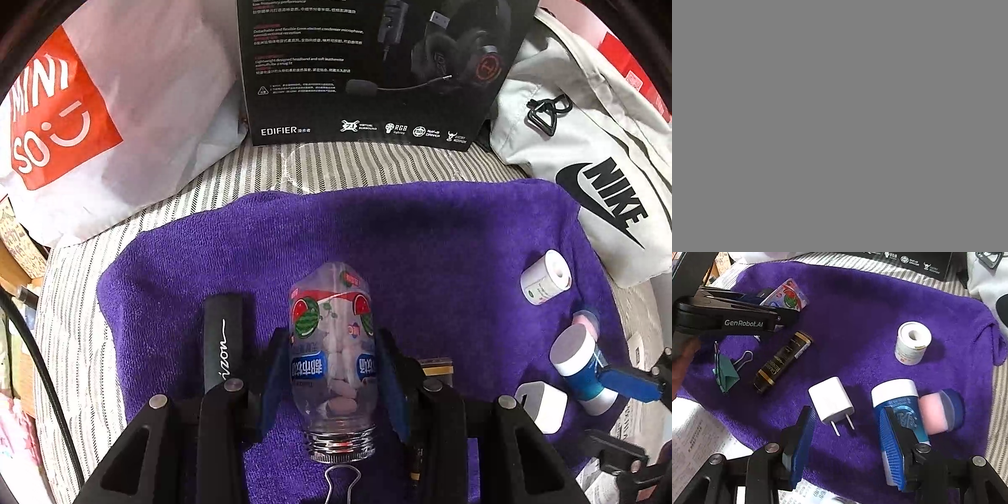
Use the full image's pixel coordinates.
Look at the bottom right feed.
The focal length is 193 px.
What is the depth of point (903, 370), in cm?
17.7
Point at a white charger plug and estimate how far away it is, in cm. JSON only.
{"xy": [831, 403], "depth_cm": 14.1}
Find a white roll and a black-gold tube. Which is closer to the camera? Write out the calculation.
White roll: at (912, 344), depth ≈ 15.6 cm
Black-gold tube: at (783, 362), depth ≈ 18.2 cm
Comparison: 15.6 < 18.2
Closer to the camera: white roll
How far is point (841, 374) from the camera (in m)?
0.181
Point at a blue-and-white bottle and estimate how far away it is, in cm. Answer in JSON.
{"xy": [898, 403], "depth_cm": 12.7}
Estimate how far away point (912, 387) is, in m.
0.136
